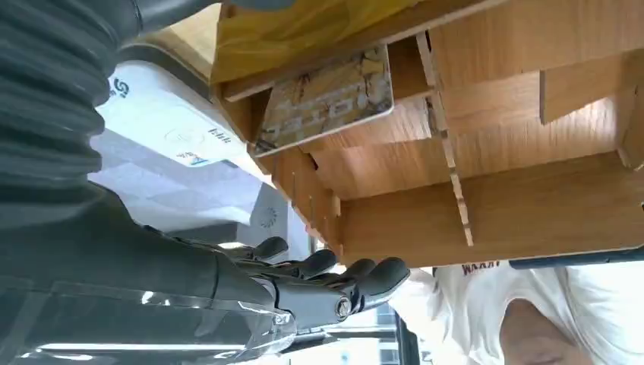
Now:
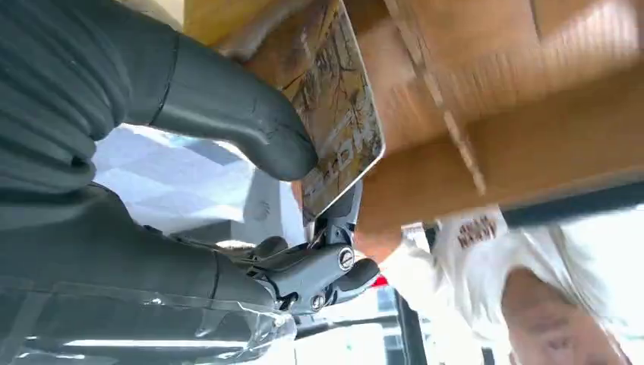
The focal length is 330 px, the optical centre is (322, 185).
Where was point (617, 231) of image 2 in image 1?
[620, 273]
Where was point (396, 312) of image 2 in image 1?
[394, 328]
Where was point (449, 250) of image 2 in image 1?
[451, 275]
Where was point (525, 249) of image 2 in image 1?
[528, 283]
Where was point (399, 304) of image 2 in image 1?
[398, 322]
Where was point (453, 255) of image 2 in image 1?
[455, 280]
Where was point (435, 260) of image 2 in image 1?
[437, 284]
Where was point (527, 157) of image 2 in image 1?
[521, 220]
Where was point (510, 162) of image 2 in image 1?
[505, 223]
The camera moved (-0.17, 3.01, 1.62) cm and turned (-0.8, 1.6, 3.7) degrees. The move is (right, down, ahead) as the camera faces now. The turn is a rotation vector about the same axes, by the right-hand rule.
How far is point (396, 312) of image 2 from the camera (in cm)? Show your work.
In image 1: (394, 328)
Lens distortion: small
With the camera's turn undone = (394, 328) rotated by (0.8, -1.6, -3.7) degrees = (393, 317)
Shift in y = 317 - 312 = 5 px, too small to triangulate
Depth by eye ~ 339.2 cm
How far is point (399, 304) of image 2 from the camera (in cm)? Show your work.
In image 1: (398, 322)
Lens distortion: small
With the camera's turn undone = (398, 322) rotated by (0.8, -1.6, -3.7) degrees = (396, 311)
Shift in y = 311 - 304 = 7 px, too small to triangulate
Depth by eye ~ 326.8 cm
